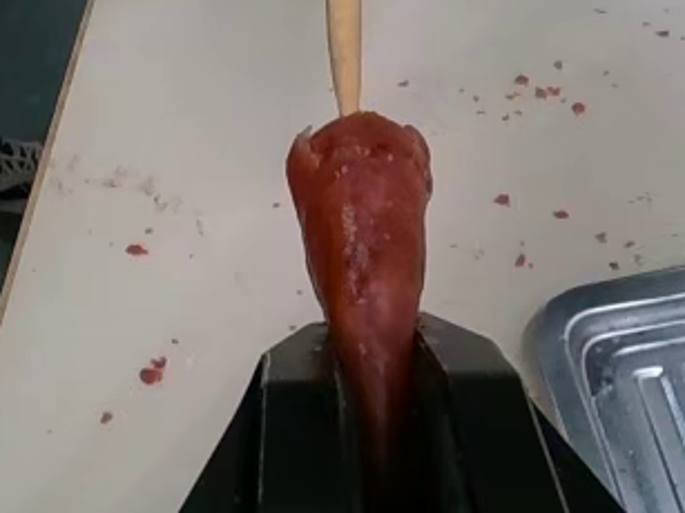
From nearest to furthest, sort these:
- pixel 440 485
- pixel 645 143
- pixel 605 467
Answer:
pixel 440 485, pixel 605 467, pixel 645 143

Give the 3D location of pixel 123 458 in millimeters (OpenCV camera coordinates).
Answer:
(-51, 47, 206)

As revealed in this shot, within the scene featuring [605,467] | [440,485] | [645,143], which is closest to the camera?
[440,485]

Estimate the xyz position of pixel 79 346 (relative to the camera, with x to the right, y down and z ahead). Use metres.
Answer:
(-0.066, 0.023, 0.220)

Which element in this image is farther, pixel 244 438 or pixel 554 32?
pixel 554 32

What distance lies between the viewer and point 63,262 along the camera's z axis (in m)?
0.233

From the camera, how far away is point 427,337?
86 millimetres

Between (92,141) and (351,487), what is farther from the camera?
(92,141)

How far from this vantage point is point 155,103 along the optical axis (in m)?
0.259

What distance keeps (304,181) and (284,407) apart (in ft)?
0.096

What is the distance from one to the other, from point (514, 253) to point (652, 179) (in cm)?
4.4

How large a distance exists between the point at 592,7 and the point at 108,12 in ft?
0.493

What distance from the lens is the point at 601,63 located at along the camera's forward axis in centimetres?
25.7

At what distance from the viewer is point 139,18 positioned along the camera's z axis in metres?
0.277

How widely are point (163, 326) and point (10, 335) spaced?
0.129 ft

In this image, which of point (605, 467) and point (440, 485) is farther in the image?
point (605, 467)

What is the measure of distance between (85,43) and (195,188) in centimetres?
6.9

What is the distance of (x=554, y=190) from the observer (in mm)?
235

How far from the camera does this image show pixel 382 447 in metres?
0.080

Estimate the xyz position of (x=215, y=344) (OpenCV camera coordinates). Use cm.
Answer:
(-3.2, 2.2, 21.9)

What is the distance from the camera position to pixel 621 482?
0.192 metres

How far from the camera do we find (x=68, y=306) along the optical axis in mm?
226

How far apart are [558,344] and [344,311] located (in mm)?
131
